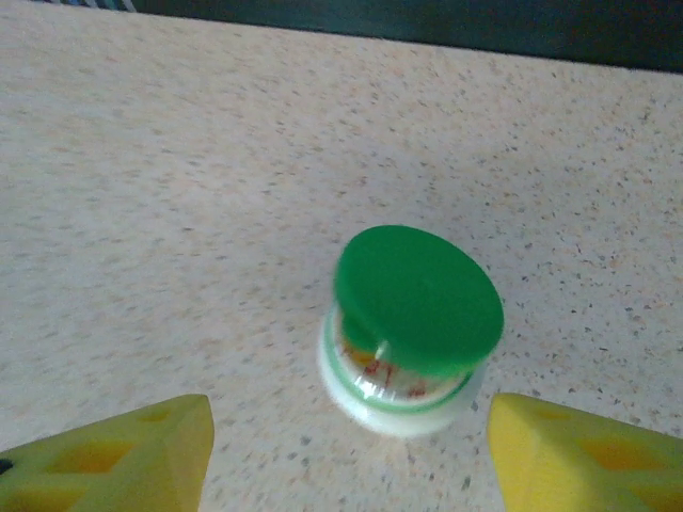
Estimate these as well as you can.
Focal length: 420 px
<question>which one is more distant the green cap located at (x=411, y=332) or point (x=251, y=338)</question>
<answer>Point (x=251, y=338).</answer>
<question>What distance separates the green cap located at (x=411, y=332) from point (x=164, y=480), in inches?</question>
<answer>2.0 in.</answer>
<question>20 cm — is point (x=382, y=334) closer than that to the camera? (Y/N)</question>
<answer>Y.</answer>
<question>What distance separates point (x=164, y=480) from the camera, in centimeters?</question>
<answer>7.1 cm.</answer>
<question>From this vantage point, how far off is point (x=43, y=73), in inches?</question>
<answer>12.2 in.</answer>
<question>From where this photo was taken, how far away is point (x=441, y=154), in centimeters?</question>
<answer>24.2 cm.</answer>
